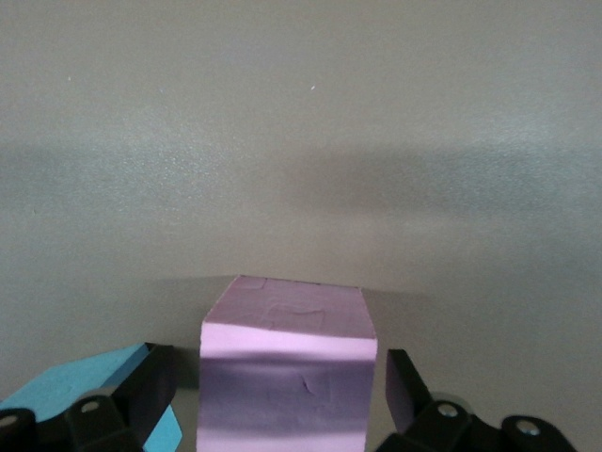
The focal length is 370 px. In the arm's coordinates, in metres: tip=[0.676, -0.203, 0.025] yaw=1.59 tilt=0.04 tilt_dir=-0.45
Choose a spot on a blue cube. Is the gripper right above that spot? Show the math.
Blue cube: pixel (85, 380)
Spot straight below the gripper: (281, 367)
Error right in the image ≈ -0.091 m
Error up in the image ≈ -0.005 m
Image right, in the arm's axes = (cos(yaw), sin(yaw)) = (cos(1.59), sin(1.59)) = (-0.019, 1.000)
Image up, in the arm's axes = (-sin(yaw), cos(yaw)) = (-1.000, -0.019)
Move = error right × image right + error up × image up = -0.091 × (-0.019, 1.000) + (-0.005) × (-1.000, -0.019) = (0.007, -0.091) m
New position = tip + move = (0.676, -0.203) + (0.007, -0.091) = (0.683, -0.294) m
Distance to move = √(0.007² + (-0.091)²) = 0.091 m
Lined up (within 0.02 m)? 0.091 ≥ 0.02, so no
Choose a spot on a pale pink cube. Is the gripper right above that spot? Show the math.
Pale pink cube: pixel (287, 373)
Spot straight below the gripper: (281, 367)
Error right in the image ≈ 0.005 m
Error up in the image ≈ 0.014 m
Image right, in the arm's axes = (cos(yaw), sin(yaw)) = (cos(1.59), sin(1.59)) = (-0.019, 1.000)
Image up, in the arm's axes = (-sin(yaw), cos(yaw)) = (-1.000, -0.019)
Move = error right × image right + error up × image up = 0.005 × (-0.019, 1.000) + 0.014 × (-1.000, -0.019) = (-0.014, 0.005) m
New position = tip + move = (0.676, -0.203) + (-0.014, 0.005) = (0.662, -0.198) m
Distance to move = √((-0.014)² + 0.005²) = 0.015 m
Lined up (within 0.02 m)? 0.015 < 0.02, so yes
